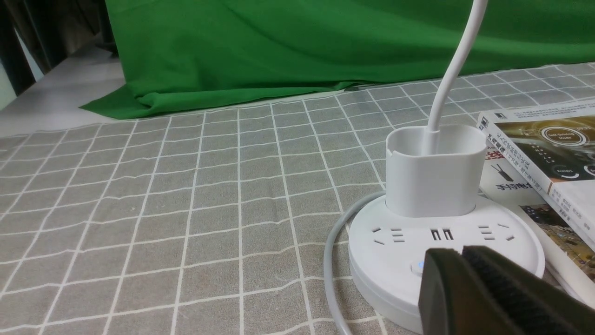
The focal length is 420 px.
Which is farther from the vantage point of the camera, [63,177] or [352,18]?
[352,18]

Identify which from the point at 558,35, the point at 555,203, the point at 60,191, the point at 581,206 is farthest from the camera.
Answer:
the point at 558,35

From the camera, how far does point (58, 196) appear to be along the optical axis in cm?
45.4

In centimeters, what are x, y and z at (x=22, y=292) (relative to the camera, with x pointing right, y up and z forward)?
(-22.2, -9.6, 33.9)

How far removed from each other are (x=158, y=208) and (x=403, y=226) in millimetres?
240

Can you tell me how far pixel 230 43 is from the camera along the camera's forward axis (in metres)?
0.603

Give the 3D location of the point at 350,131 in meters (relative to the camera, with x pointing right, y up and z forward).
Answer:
(0.063, 0.051, 0.514)

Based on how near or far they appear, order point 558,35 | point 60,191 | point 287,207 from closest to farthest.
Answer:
point 287,207, point 60,191, point 558,35

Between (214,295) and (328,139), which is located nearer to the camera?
(214,295)

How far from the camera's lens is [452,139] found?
326 mm

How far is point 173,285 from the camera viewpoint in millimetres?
329

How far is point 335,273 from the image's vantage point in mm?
322

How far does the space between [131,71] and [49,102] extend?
0.606ft

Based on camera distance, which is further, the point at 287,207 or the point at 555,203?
the point at 287,207

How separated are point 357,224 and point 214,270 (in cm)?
12.1

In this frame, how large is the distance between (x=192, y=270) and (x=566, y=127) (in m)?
0.368

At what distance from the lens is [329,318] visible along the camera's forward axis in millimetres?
285

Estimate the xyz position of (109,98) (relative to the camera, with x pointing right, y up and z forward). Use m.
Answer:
(-0.297, 0.116, 0.662)

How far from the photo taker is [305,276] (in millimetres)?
320

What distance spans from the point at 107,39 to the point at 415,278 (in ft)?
2.846

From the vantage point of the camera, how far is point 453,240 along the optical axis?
0.302m

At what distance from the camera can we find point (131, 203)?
43.1 centimetres

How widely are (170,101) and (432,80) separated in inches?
15.02
